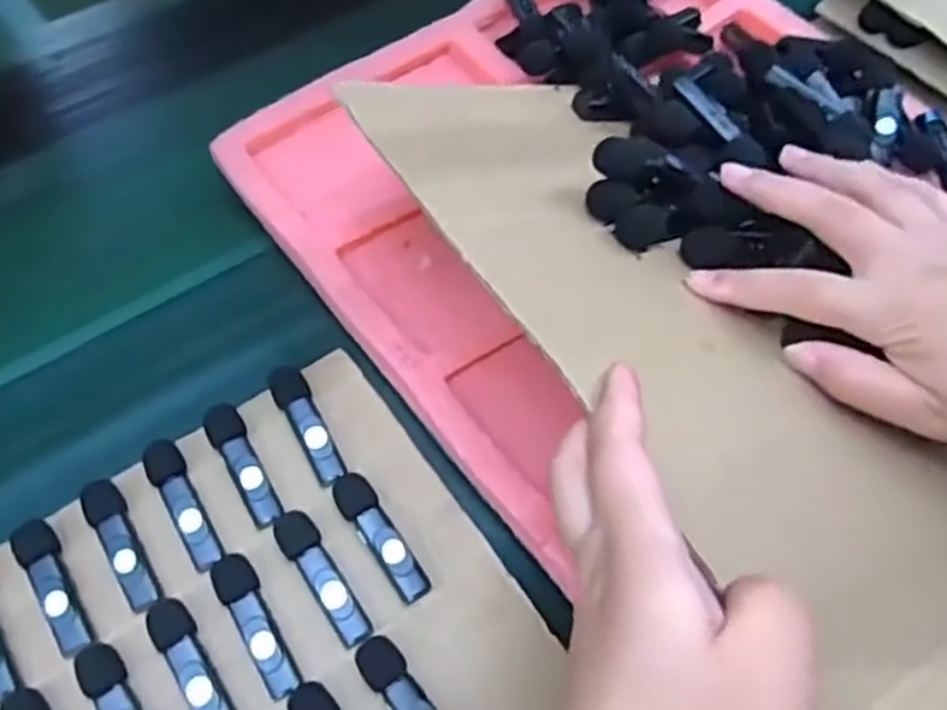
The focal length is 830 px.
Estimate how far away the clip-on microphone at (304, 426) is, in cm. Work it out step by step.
Opposite edges: (279, 368), (335, 481)
Actual size across the line of sight ≈ 6.5 cm
Apparent size = sqrt((335 - 279)^2 + (481 - 368)^2) = 126 px
Depth = focal length * actual size / apparent size = 830 * 6.5 / 126 = 42.8 cm
